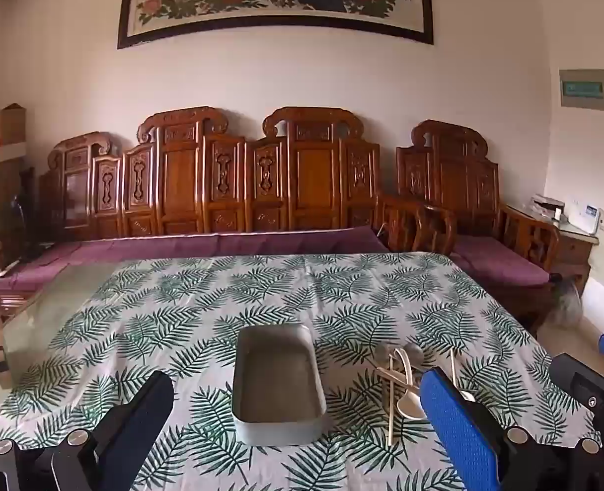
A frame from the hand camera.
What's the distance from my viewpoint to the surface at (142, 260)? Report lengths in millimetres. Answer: 906 millimetres.
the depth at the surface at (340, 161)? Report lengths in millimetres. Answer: 1546 millimetres.
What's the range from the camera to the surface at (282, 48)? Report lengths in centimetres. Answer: 140.9 centimetres.
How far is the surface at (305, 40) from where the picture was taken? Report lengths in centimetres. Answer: 140.0 centimetres.
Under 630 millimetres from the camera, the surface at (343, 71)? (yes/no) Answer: No.
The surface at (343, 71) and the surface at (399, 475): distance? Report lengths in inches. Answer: 67.4 inches.
